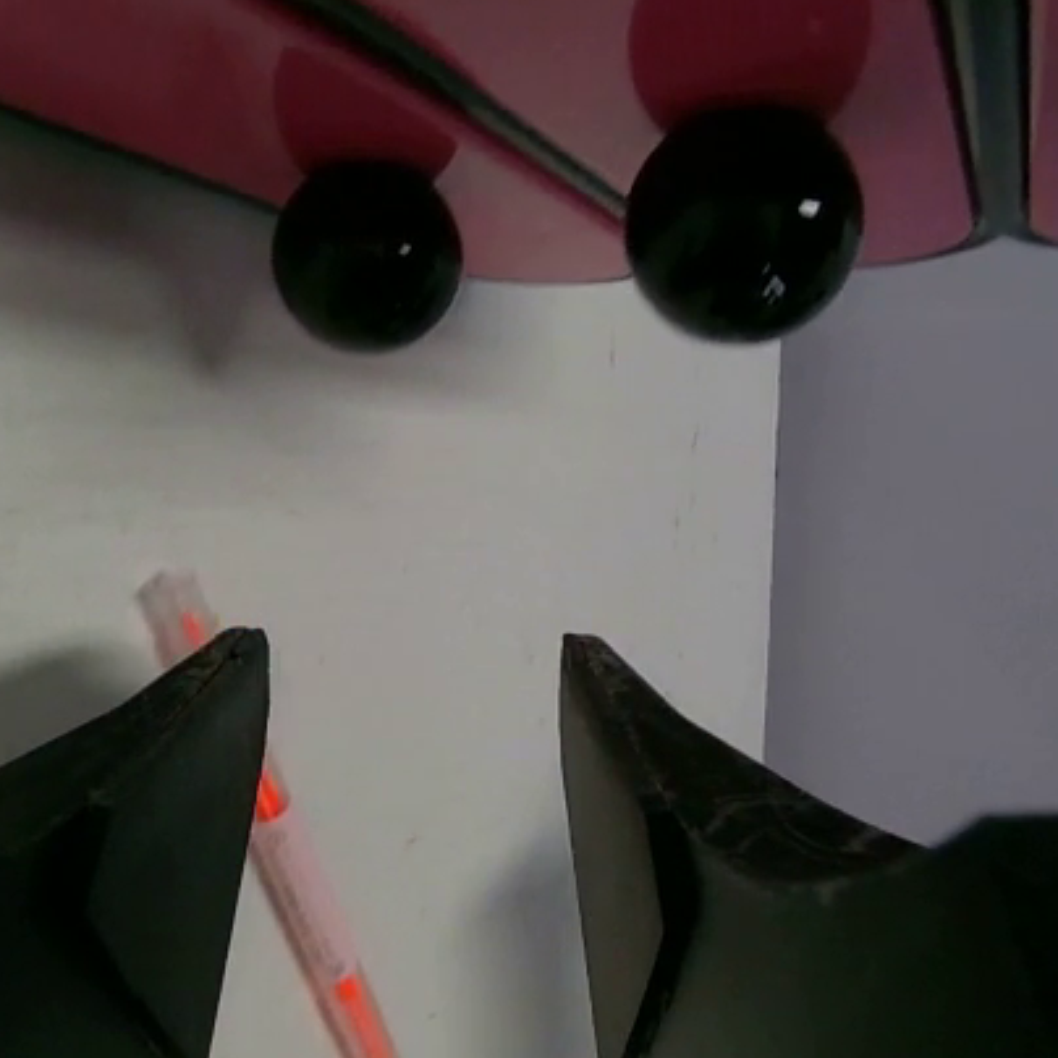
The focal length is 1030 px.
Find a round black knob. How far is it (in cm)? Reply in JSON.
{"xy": [742, 234], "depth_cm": 12.4}
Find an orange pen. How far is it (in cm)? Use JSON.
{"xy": [171, 601], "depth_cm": 17.8}
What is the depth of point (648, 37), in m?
0.109
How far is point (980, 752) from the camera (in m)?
0.587
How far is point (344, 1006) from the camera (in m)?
0.228
